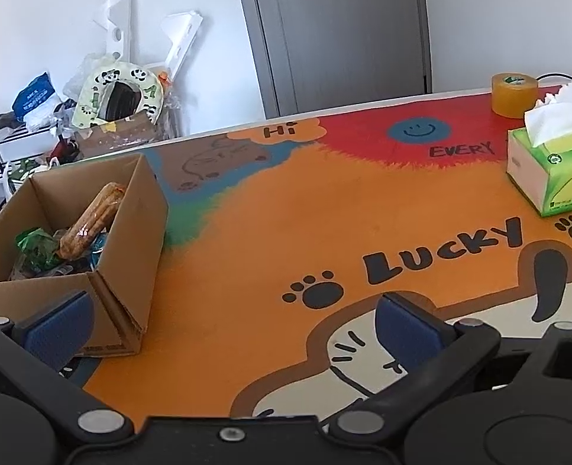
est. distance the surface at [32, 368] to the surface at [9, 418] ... 0.017 m
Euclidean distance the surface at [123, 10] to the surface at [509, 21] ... 1.547 m
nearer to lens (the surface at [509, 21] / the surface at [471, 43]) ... the surface at [509, 21]
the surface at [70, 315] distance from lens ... 0.113 m
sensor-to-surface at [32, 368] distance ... 0.067 m
